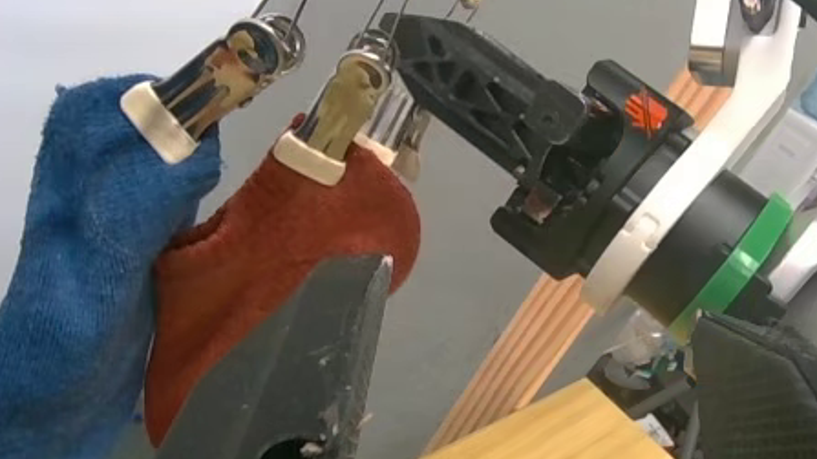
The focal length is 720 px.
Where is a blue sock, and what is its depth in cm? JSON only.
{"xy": [44, 401], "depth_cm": 19.5}
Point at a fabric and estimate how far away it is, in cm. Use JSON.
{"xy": [234, 267], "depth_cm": 21.4}
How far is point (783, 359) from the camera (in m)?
0.081
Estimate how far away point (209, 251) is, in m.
0.211
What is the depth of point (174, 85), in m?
0.184
